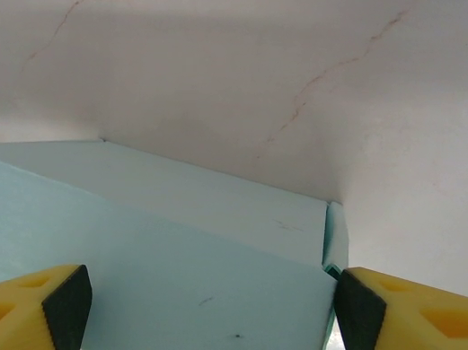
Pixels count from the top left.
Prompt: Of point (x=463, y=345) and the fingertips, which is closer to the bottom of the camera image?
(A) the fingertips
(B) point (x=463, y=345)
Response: (B) point (x=463, y=345)

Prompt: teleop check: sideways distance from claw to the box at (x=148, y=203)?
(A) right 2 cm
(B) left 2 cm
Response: (B) left 2 cm

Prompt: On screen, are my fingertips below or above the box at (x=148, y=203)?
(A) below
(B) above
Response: (A) below

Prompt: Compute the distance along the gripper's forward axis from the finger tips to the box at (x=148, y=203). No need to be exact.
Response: 3 cm.

